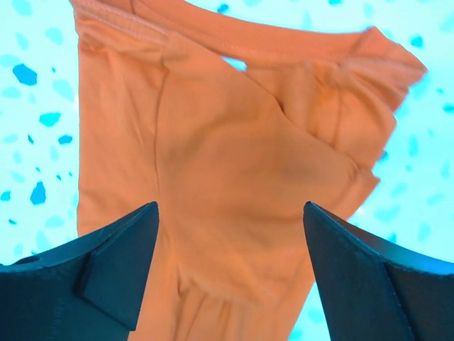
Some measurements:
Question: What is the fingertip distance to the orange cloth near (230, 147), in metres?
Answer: 0.086 meters.

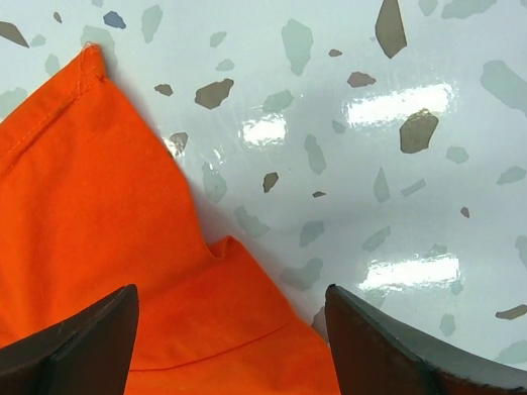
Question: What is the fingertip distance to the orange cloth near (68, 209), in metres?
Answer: 0.111 meters.

